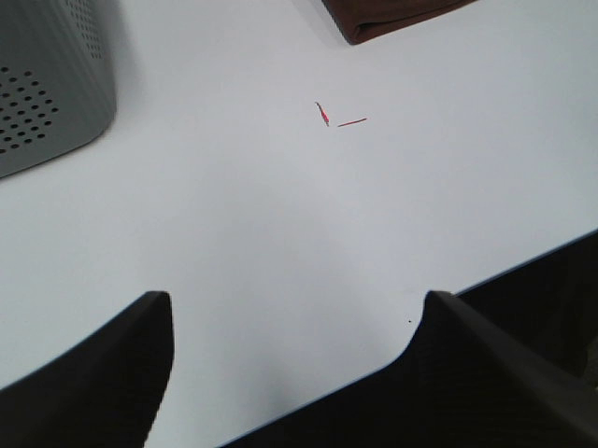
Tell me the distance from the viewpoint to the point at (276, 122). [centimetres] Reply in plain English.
From the lens, the point at (276, 122) is about 42.2cm away.
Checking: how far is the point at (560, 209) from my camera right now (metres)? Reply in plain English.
The range from the camera to the point at (560, 209) is 0.379m.
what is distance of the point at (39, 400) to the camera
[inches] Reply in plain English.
From where the picture was taken, the point at (39, 400) is about 2.8in away.
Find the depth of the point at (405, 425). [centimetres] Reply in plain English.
The point at (405, 425) is at a depth of 32.4cm.
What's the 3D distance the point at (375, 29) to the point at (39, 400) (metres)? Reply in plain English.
The segment joining the point at (375, 29) and the point at (39, 400) has a length of 0.468m.
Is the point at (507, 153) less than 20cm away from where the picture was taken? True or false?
false
